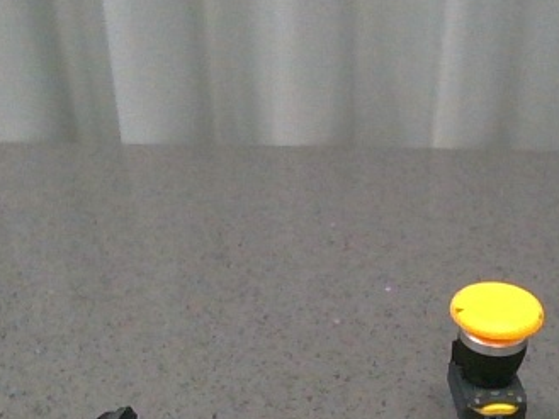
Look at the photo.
What's the z-distance of the yellow button at <498, 314> from the camera? A rough figure will do. Write numbers in words.
eleven inches
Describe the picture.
A speckled grey surface stretches back to a pale curtain, with a yellow-topped black device at the right and a small dark tip at the bottom edge.
what depth is the point at <529, 368> at
A rough figure will do. Write numbers in words.
fourteen inches
For this image, determine the depth of the point at <279, 328>. A rough figure will do. Write numbers in words.
sixteen inches
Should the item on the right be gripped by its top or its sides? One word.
Sides
From the camera's point of view, which is nearer: the point at <63, 299> or the point at <287, 182>?
the point at <63, 299>
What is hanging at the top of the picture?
It looks like a pale, pleated curtain.
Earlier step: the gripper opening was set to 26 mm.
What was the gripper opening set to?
The gripper opening was set to 26 mm.
